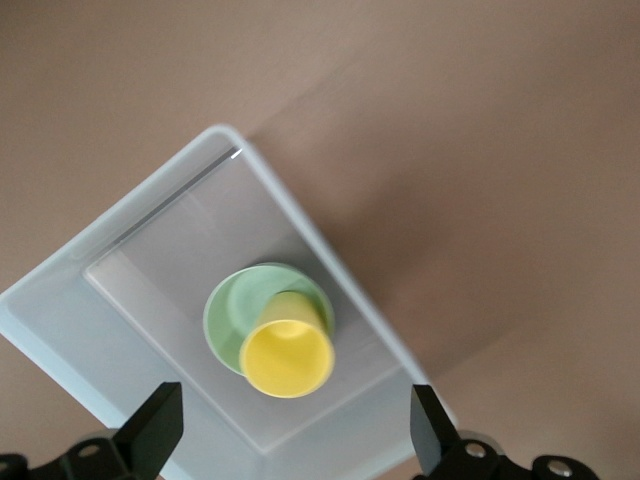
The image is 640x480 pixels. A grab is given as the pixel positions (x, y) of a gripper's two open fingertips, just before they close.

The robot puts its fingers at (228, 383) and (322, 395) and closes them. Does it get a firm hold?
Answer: No

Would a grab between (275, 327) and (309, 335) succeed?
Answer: No

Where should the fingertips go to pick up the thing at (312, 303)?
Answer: [[239, 329], [338, 337]]

